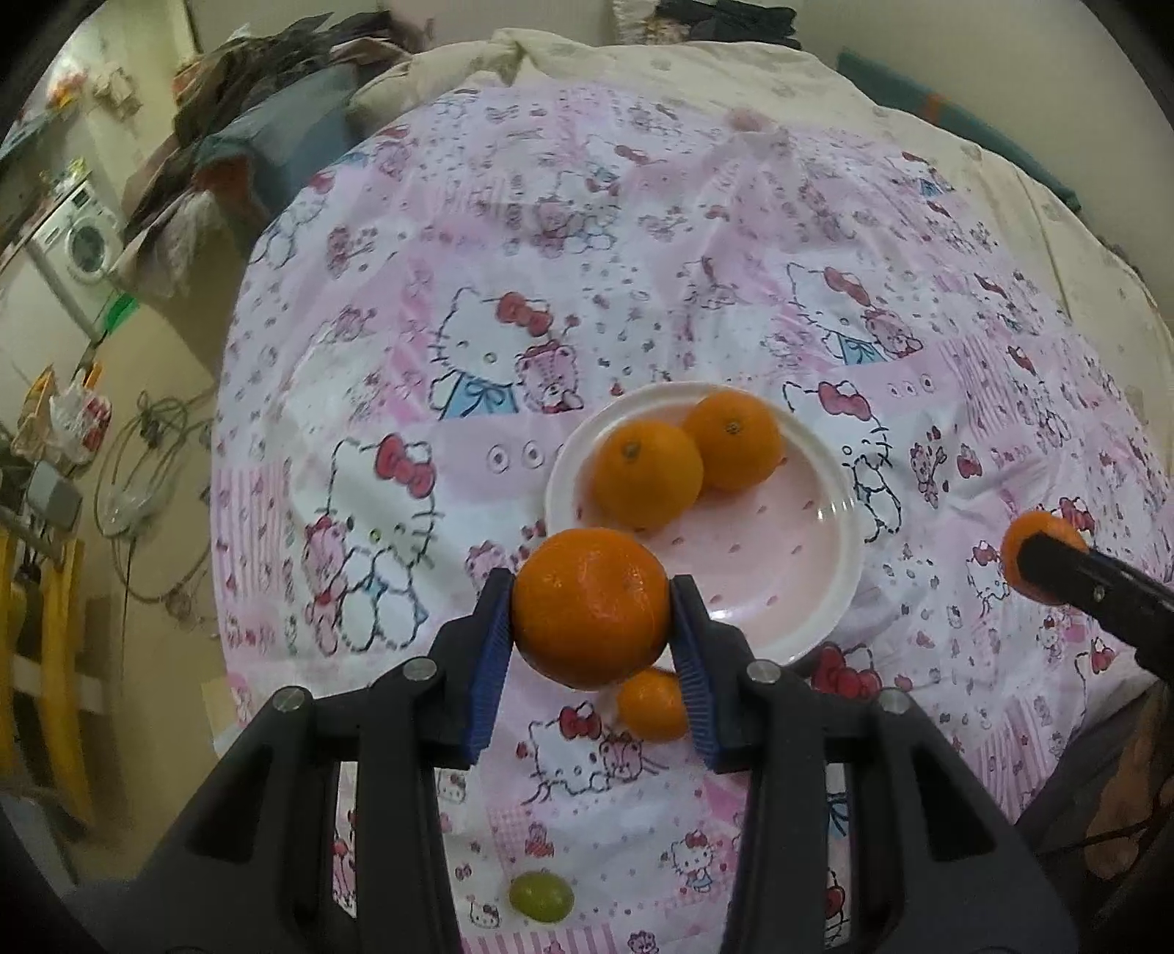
1. To slip past the pink plate at (772, 558) without contact, should the gripper travel along the right or left part of the frame?
[a] left [b] right
[a]
2. To slide the pink plate at (772, 558) to the horizontal centre of the photo, which way should it move, right or left?
[a] left [b] right
[a]
